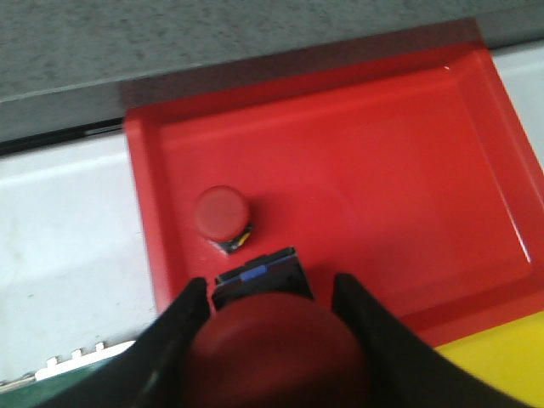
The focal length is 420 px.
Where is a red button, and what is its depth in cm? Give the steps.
Pixel: (222, 210)
Endpoints: (194, 214), (249, 214)
Apparent span = 249 − 194 = 55 px
Physical span ≈ 3.7 cm
Distance = focal length × physical span ÷ apparent span = 420 × 3.7 ÷ 55 = 28.3 cm
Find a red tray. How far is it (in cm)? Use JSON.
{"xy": [393, 167], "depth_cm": 38.3}
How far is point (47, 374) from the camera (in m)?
0.261
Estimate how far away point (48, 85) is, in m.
0.277
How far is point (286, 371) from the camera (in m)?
0.079
